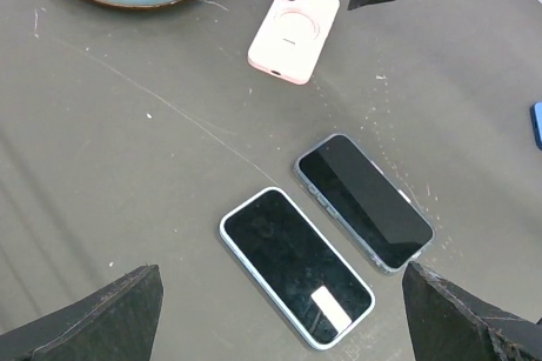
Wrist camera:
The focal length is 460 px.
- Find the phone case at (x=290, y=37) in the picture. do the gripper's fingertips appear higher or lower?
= lower
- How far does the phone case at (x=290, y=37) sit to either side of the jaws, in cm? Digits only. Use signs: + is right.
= +1.0
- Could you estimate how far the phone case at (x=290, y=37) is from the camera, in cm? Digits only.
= 53.4
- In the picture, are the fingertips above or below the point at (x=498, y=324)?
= above
